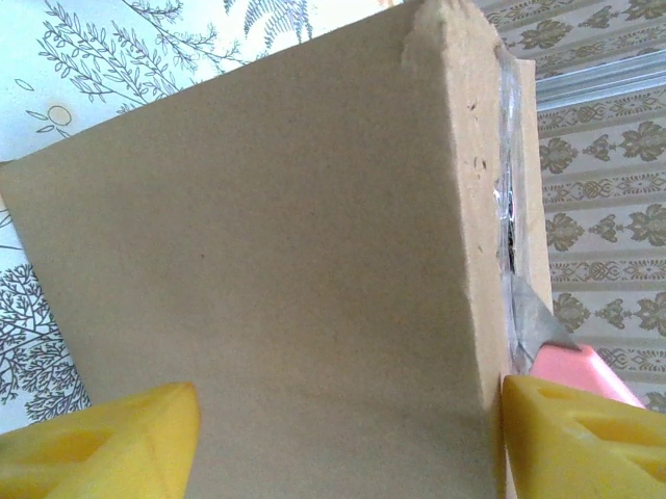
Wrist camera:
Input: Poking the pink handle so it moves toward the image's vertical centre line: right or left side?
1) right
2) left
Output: 1
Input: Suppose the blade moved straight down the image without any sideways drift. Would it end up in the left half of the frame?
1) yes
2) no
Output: 2
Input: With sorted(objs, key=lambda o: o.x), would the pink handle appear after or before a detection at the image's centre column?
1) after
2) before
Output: 1
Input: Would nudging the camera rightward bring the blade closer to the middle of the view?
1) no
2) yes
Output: 2
